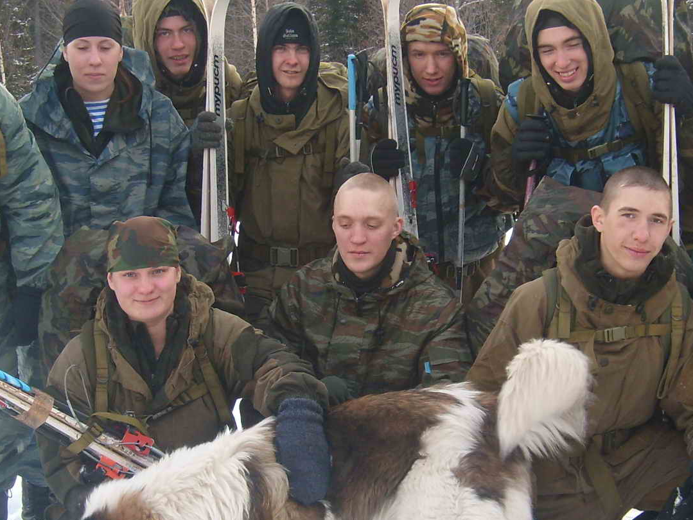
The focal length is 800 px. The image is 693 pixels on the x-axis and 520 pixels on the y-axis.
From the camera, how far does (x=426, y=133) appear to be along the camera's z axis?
4.76 meters

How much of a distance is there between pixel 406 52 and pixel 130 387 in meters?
2.56

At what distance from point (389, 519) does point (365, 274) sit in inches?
44.8

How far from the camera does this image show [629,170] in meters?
3.04

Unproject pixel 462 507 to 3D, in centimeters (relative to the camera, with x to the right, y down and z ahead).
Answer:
(39, 83, 260)

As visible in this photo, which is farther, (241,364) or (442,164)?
(442,164)

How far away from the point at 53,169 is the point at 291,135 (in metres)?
1.29

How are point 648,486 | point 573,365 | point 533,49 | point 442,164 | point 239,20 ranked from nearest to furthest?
point 573,365 → point 648,486 → point 533,49 → point 442,164 → point 239,20

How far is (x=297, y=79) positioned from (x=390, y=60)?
0.56 meters

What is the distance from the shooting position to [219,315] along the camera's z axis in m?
3.31

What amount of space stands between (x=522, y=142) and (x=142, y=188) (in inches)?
72.5

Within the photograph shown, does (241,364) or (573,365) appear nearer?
(573,365)

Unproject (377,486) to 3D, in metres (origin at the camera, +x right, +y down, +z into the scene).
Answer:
(0.11, 0.78, 2.68)

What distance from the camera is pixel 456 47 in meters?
4.54

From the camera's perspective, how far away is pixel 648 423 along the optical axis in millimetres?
3156

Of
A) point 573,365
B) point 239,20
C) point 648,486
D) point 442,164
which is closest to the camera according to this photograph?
point 573,365

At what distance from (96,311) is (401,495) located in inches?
57.0

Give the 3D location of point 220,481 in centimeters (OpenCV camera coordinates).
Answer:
(-42, 75, 266)

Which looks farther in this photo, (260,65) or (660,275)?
(260,65)

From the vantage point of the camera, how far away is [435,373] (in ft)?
11.2

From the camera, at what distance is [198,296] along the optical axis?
3.23m

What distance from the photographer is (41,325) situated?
3589mm

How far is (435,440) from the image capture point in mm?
2678
